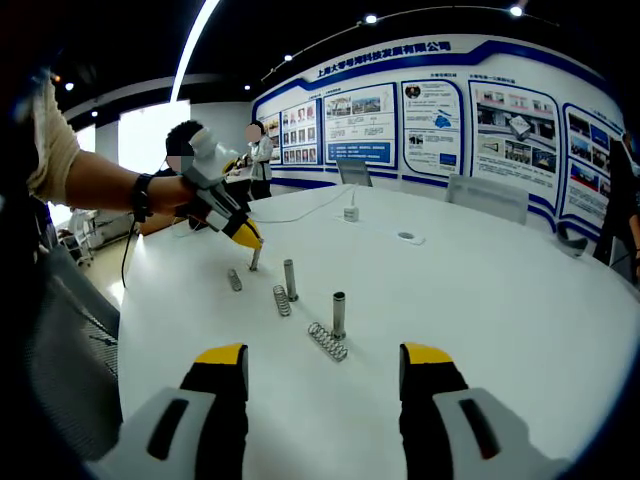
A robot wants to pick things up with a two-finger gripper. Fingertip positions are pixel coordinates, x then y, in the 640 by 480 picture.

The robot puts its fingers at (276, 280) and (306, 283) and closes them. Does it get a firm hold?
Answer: Yes

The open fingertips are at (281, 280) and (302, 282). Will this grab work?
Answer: Yes

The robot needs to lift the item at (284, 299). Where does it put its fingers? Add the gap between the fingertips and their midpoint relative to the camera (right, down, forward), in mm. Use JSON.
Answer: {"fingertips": [[274, 282], [305, 286]], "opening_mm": 43, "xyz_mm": [-43, 47, 262]}

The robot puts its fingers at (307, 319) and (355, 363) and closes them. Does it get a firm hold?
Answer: Yes

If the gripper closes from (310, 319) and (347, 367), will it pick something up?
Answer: Yes

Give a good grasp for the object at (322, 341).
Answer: [[302, 320], [356, 366]]

